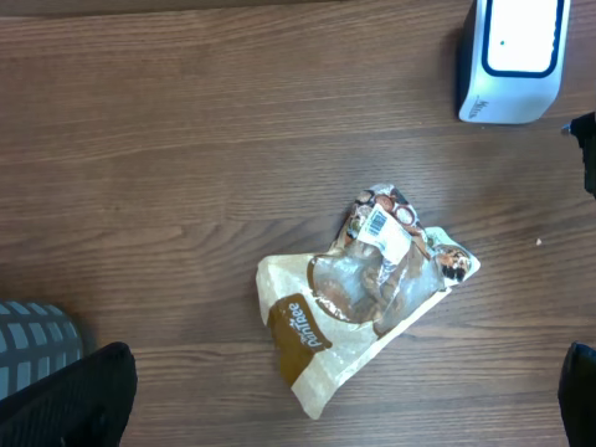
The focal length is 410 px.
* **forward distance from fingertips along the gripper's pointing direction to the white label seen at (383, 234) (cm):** 26
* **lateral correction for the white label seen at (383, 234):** right
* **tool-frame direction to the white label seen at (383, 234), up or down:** down
